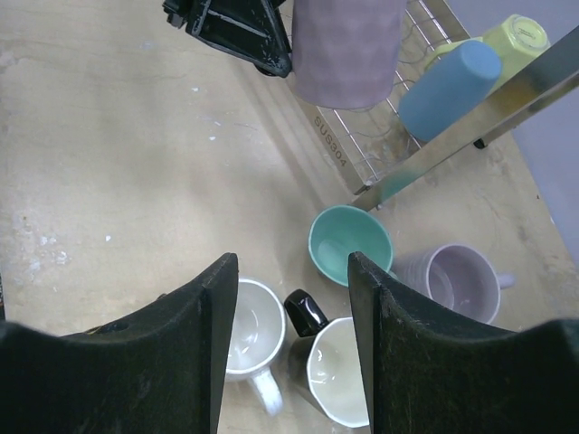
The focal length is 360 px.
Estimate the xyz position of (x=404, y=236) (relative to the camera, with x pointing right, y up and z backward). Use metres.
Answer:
(0.142, -0.019, -0.461)

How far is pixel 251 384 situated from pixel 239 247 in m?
0.151

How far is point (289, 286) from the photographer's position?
403 mm

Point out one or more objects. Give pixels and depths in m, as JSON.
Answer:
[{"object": "teal cup", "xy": [351, 244], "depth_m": 0.418}, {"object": "blue cup", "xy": [448, 86], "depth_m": 0.382}, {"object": "black cup", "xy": [330, 362], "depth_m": 0.388}, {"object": "white cup", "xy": [248, 325], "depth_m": 0.372}]

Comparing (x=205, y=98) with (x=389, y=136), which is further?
(x=389, y=136)

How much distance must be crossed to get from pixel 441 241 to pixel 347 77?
291 millimetres

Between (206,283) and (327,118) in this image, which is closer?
(206,283)

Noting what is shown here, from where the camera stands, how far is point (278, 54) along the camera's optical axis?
0.286 meters

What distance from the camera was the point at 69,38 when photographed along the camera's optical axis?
1.395 feet

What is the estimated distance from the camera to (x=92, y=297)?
349 mm

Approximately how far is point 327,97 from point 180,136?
21.6cm

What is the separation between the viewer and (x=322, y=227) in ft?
1.288

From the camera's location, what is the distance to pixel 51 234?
35.6 centimetres

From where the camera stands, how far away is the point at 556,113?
1.694ft

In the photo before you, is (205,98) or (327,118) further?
(327,118)

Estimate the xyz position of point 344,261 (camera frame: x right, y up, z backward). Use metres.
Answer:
(0.058, -0.047, -0.422)

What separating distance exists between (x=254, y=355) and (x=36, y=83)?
0.389 meters

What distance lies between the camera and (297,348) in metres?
0.325
